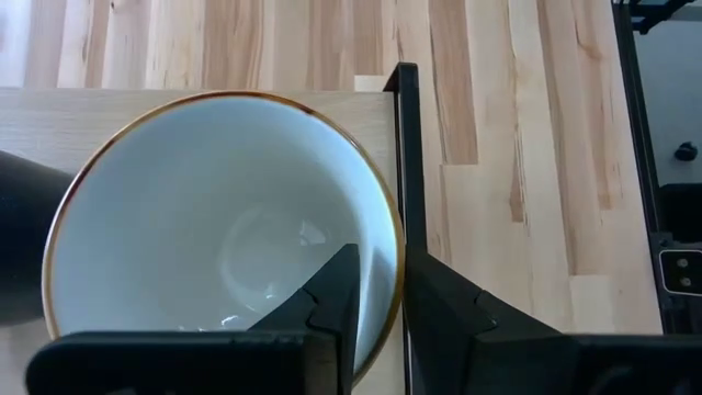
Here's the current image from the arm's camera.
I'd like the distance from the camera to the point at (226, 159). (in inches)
4.5 in
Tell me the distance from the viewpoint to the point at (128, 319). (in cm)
11.0 cm
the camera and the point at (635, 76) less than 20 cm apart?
nope
